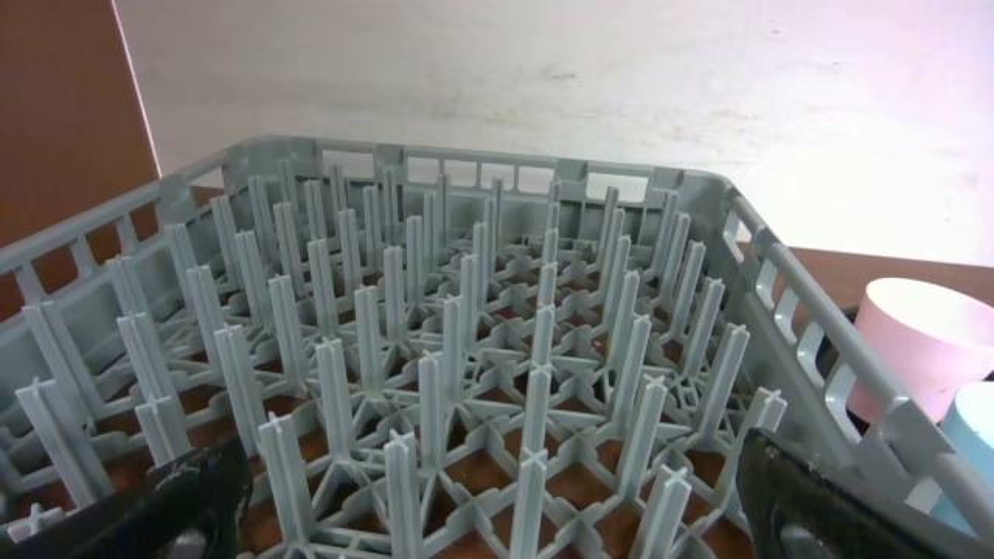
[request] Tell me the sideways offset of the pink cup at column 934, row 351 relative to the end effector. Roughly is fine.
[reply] From here, 26cm to the right.
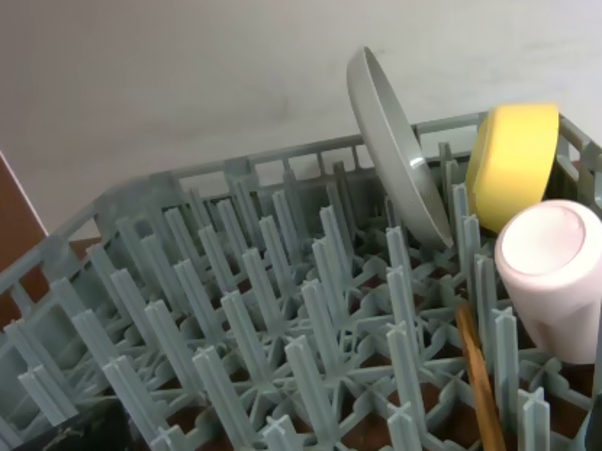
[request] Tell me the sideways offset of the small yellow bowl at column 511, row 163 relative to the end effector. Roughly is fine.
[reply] From here, 11cm to the right.
